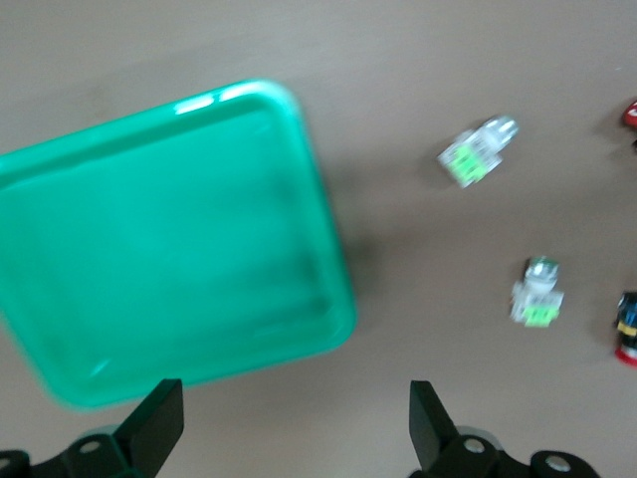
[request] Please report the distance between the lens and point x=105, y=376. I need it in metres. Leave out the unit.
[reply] 0.425
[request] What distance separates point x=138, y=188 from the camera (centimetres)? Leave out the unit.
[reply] 36.9
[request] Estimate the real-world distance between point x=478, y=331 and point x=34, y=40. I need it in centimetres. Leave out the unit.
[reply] 51.6
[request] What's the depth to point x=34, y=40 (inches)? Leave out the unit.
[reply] 12.9
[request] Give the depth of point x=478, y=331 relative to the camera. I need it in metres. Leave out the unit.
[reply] 0.437
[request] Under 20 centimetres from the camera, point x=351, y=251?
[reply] no
